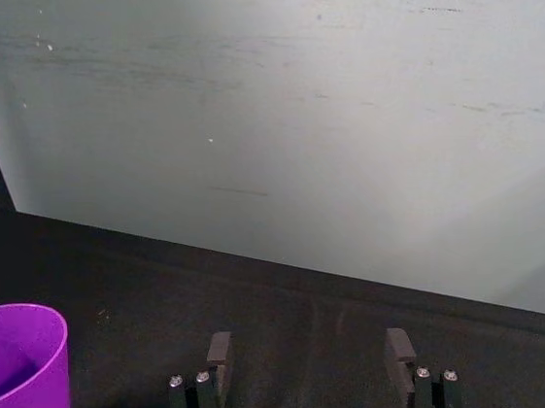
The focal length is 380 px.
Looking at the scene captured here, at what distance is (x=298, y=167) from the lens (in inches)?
26.44

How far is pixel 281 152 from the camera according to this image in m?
0.670

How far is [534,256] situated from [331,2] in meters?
0.522

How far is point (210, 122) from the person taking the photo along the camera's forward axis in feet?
2.254

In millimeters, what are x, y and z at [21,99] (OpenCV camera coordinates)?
(-511, -214, 786)

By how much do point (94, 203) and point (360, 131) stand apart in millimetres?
582

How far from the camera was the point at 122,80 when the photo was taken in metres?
0.705

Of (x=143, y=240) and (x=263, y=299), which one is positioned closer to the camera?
(x=263, y=299)

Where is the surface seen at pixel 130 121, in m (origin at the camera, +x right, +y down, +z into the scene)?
(-0.269, -0.156, 0.731)

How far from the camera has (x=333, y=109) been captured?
618 mm

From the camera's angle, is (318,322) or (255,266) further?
(255,266)

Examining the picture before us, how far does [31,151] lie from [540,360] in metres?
0.935

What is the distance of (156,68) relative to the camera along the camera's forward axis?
26.67 inches

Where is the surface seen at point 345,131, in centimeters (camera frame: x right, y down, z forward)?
(12.0, -11.9, 62.5)

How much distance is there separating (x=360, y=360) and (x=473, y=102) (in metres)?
0.450

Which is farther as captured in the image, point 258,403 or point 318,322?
point 318,322

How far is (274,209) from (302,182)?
7.8 centimetres

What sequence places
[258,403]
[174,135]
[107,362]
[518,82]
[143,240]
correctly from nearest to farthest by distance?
[258,403] → [107,362] → [143,240] → [518,82] → [174,135]

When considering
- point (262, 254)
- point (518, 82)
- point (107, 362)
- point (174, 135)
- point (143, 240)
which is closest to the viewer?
point (107, 362)

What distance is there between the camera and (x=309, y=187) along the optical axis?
0.680m

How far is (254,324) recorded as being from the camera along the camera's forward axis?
31.3 cm

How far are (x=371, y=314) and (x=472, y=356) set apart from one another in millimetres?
81

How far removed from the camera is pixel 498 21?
1.676ft
